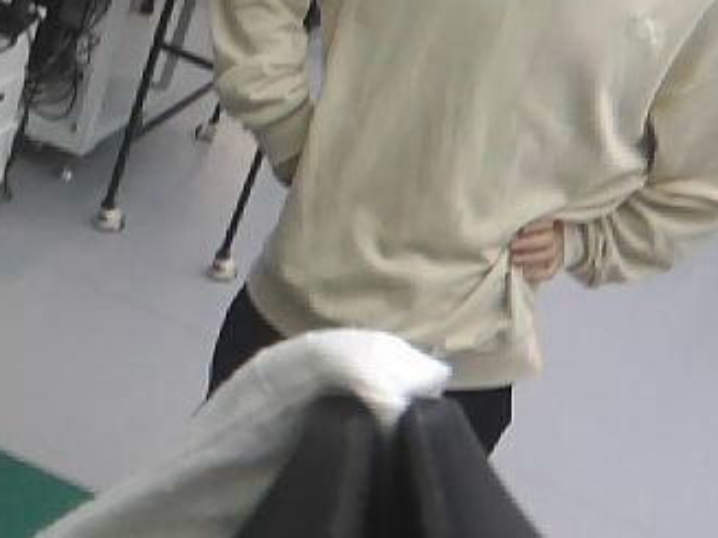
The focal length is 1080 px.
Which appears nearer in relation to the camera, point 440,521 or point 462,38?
point 440,521

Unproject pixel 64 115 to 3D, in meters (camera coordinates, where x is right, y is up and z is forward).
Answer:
(-0.874, 0.458, 3.214)

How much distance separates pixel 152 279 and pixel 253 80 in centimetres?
193.0

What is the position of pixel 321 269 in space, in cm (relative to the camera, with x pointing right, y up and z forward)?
(-3.9, 0.0, 114.0)

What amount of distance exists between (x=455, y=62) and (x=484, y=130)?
0.070 m

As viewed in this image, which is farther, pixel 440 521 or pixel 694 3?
pixel 694 3

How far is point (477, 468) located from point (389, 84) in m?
0.961

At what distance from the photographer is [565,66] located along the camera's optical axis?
988mm

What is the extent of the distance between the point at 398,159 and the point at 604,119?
0.662 ft

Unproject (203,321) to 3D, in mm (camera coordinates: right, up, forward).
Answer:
(-406, -136, 2847)

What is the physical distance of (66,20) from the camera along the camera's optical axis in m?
3.101

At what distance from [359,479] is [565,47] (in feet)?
3.046

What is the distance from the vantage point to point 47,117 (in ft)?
10.481

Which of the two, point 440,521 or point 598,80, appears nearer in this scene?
point 440,521

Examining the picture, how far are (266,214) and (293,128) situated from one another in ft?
7.957

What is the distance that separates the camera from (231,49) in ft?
3.576

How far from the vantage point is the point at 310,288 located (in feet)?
3.780

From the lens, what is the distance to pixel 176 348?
2.691 metres

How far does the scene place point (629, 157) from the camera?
1039 mm

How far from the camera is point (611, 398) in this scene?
10.409 feet

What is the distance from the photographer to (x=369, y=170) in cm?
107.7
